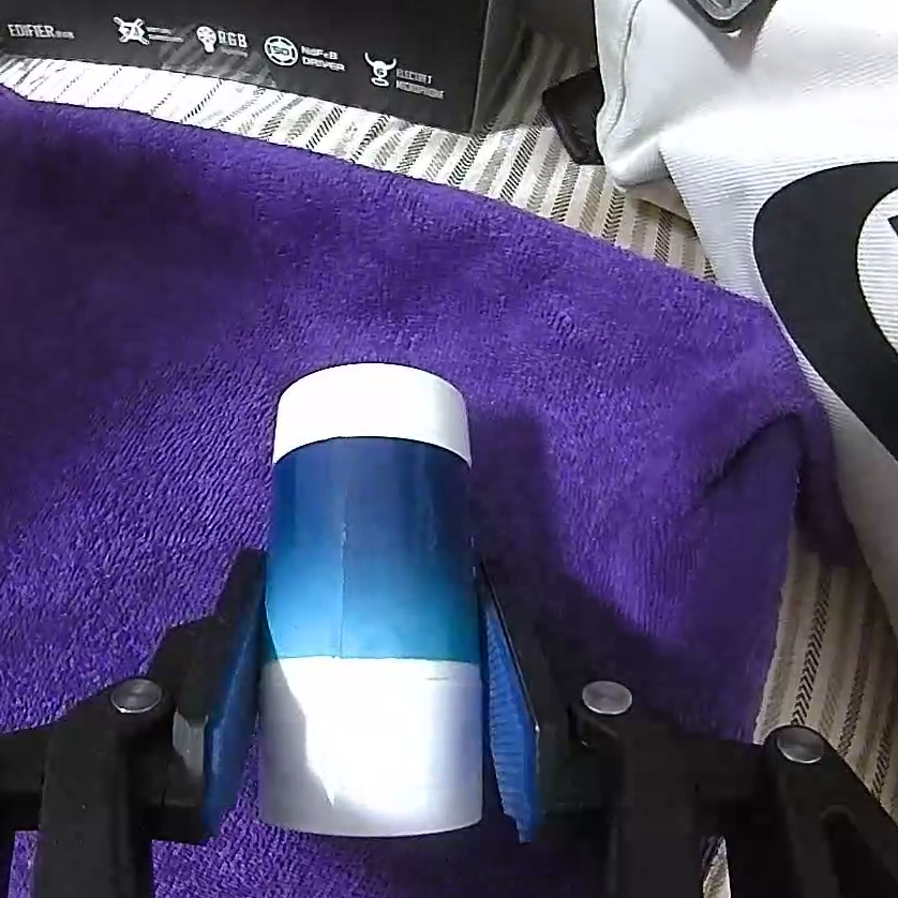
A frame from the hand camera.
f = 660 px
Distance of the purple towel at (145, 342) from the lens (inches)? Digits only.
6.0
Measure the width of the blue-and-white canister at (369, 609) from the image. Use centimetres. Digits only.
3.2
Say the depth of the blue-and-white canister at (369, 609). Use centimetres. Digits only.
8.8
